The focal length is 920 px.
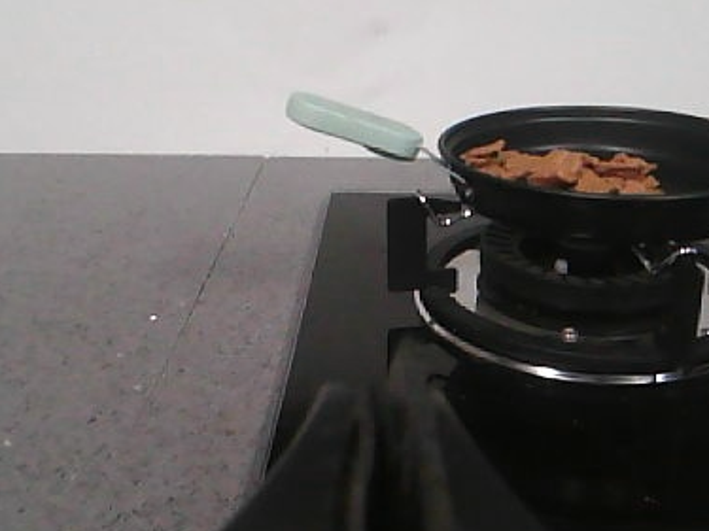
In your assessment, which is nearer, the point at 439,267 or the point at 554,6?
the point at 439,267

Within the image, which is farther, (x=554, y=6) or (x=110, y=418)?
(x=554, y=6)

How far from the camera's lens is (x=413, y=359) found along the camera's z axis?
0.443 meters

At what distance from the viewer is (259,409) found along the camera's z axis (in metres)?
0.410

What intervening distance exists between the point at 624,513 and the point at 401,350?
145mm

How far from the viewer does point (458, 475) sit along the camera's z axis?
96 mm

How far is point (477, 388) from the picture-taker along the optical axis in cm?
41.7

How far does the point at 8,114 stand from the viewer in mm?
754

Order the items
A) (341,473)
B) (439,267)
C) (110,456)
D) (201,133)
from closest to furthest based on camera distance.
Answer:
(341,473), (110,456), (439,267), (201,133)

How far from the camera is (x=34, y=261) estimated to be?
564 mm

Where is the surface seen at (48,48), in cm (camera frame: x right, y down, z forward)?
(-23.8, -16.9, 73.0)

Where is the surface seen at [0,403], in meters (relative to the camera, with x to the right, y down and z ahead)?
(-0.155, 0.060, 0.418)

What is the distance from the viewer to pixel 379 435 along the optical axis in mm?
117

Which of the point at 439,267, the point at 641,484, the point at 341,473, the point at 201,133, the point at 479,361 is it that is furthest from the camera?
the point at 201,133

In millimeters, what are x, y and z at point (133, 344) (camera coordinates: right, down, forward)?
(-109, 39, 466)

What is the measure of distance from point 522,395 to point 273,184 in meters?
0.334

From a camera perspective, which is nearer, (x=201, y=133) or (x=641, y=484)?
(x=641, y=484)

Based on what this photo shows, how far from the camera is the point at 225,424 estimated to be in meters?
0.400

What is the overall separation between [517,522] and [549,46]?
0.667 m

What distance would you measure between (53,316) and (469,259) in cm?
22.3

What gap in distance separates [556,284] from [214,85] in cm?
39.4

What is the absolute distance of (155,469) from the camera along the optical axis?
1.219ft

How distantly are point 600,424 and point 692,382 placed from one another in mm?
57
